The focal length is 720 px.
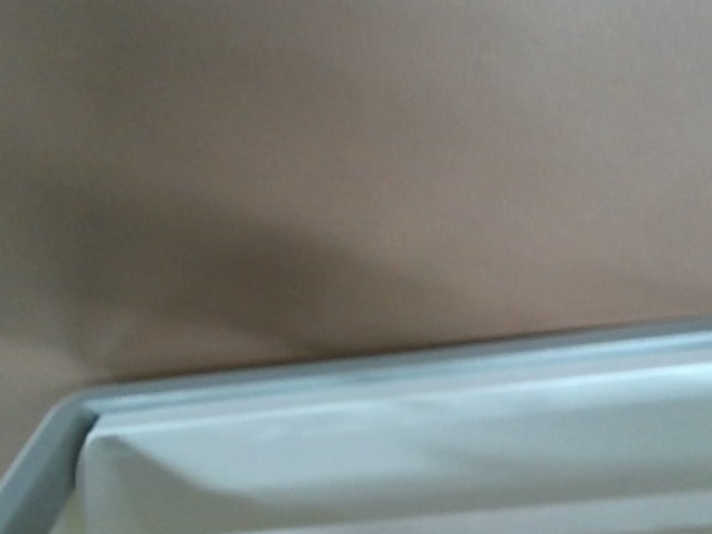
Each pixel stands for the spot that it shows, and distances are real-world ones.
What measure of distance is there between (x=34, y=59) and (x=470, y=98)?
0.14m

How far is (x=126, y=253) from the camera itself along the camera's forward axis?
258mm

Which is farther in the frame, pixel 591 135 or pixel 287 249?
pixel 287 249

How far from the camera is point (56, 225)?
0.26 meters

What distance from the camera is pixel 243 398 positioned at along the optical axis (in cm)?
26.4

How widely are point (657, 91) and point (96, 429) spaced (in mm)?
225

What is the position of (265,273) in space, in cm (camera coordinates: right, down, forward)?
(-3.2, 0.3, 25.9)

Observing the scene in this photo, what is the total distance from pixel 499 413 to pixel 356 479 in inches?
2.36

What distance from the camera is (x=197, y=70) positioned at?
0.747ft

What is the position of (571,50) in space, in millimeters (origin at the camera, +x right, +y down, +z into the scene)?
(64, -64, 217)

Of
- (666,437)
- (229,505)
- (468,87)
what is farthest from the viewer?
(229,505)

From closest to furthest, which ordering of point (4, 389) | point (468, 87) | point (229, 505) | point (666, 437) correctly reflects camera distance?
point (468, 87), point (666, 437), point (229, 505), point (4, 389)

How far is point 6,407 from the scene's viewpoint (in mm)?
296

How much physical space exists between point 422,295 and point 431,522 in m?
0.09

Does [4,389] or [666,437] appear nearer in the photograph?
[666,437]

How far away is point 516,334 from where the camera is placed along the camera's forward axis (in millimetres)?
264

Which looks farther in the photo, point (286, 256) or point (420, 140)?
point (286, 256)

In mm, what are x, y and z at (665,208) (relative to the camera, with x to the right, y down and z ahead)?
(103, -19, 237)

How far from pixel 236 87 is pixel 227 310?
8.2 cm

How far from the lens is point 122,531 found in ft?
0.85

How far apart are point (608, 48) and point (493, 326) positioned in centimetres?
10.2

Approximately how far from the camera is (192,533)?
275 mm

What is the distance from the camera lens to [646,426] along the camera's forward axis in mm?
245
